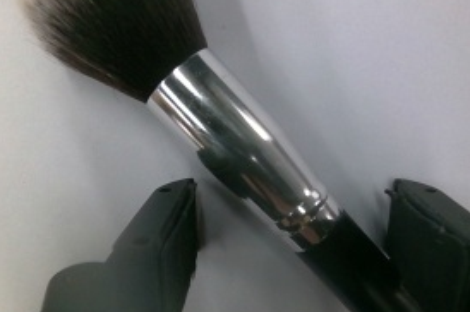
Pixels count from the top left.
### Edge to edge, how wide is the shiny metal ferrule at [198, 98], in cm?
Just about 1.7 cm.

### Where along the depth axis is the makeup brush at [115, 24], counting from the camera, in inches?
About 2.8 in.

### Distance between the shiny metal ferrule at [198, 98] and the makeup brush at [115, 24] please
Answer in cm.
I get 2.1 cm.

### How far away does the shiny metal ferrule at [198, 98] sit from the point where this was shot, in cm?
Roughly 7.9 cm from the viewpoint.

